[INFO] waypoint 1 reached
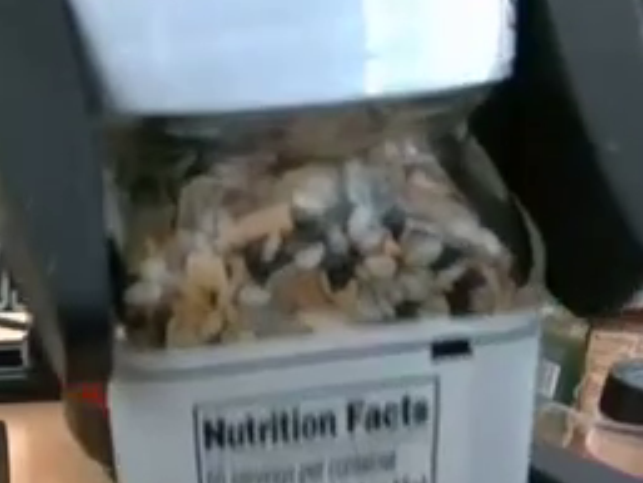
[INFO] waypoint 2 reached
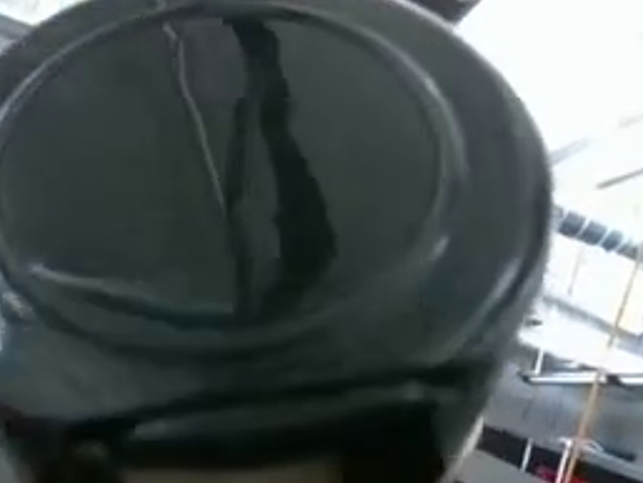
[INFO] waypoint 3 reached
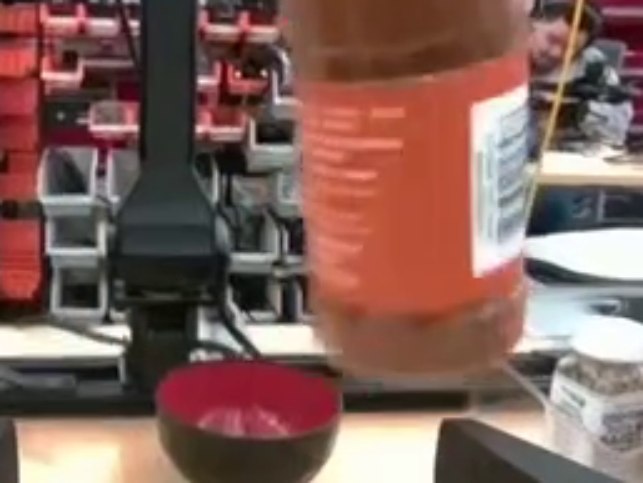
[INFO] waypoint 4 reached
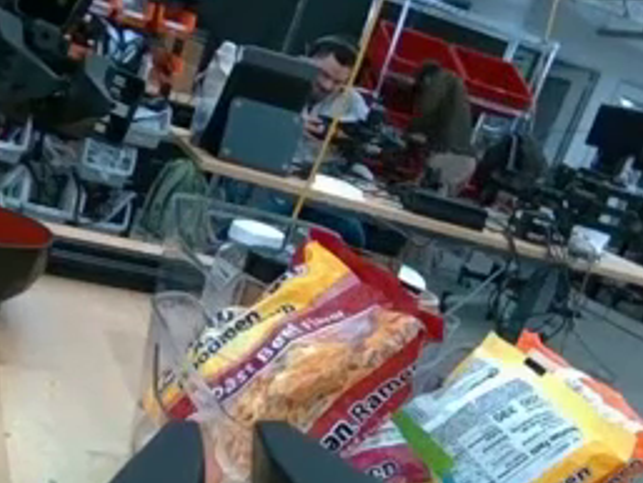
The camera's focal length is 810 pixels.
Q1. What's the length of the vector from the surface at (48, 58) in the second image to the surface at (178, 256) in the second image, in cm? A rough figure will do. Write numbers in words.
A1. Two centimetres

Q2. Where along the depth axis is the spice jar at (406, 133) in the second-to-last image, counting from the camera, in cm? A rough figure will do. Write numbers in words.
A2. Fifteen centimetres

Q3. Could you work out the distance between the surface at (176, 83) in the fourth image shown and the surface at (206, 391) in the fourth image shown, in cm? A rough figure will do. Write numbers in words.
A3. Two hundred twenty-three centimetres

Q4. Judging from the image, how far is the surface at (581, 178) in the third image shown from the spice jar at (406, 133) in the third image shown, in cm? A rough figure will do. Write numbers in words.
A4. Two hundred twenty-five centimetres

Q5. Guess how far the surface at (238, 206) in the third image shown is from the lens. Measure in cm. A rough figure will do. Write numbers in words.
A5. Two hundred forty-one centimetres

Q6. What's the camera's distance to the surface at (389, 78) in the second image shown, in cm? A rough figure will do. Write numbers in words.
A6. Seven centimetres

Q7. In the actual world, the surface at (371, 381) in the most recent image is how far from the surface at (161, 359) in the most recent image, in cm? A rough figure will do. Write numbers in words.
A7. Twelve centimetres

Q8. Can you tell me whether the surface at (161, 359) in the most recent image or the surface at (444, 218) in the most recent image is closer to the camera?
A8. The surface at (161, 359) in the most recent image

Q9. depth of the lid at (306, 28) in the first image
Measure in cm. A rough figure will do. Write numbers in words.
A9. Seven centimetres

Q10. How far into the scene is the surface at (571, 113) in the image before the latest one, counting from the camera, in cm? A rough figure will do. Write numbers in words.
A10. Two hundred seventy-four centimetres

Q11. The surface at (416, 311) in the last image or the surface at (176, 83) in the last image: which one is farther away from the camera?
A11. The surface at (176, 83) in the last image

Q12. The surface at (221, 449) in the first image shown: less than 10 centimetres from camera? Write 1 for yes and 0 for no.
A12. 1

